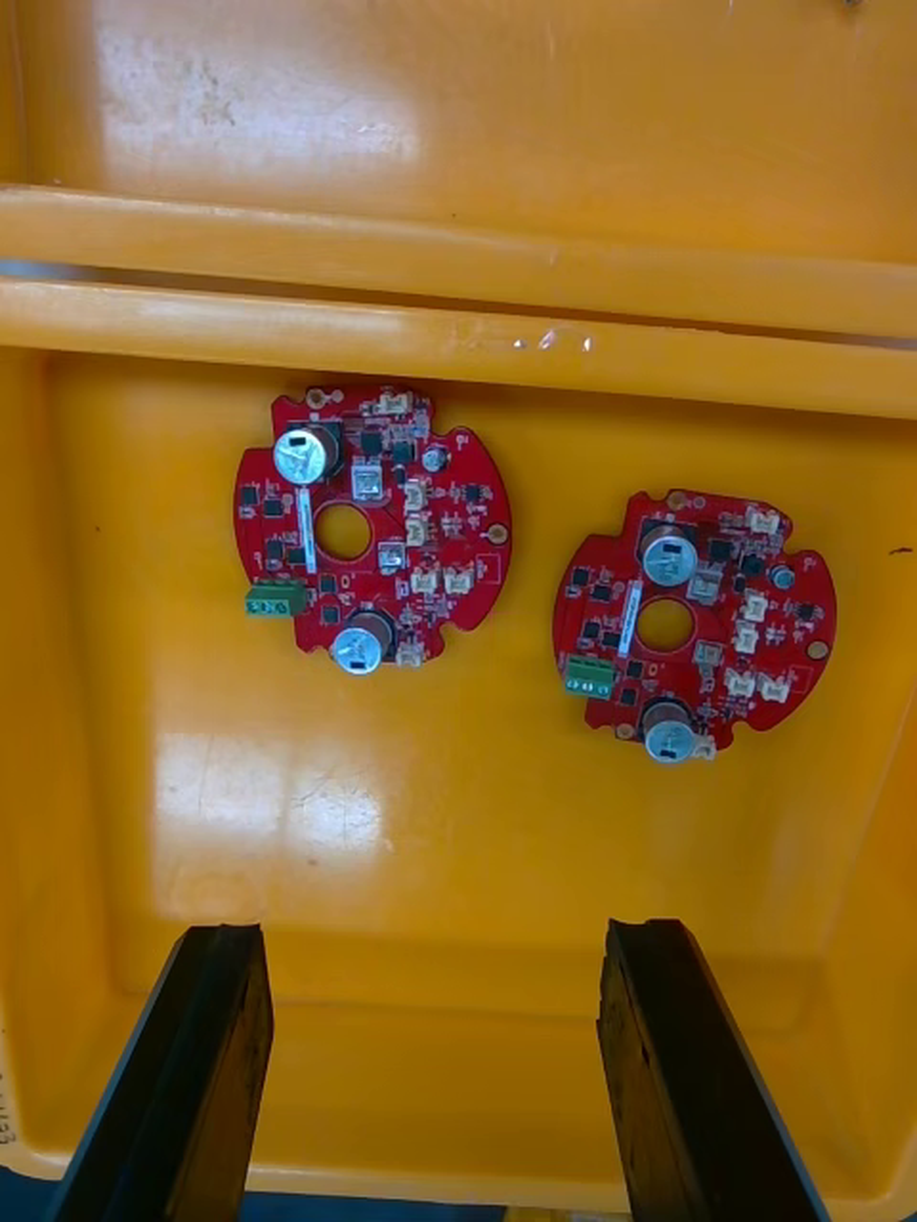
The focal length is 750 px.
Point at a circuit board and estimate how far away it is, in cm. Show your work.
Location: (759, 631)
Edges: (554, 609), (831, 647)
Apparent span = √((831 - 554)² + (647 - 609)²) = 280 px
Physical span ≈ 9.1 cm
Distance = focal length · physical span / apparent span = 750 · 9.1 / 280 = 24.4 cm
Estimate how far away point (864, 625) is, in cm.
26.0
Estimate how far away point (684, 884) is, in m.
0.301
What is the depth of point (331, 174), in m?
0.214
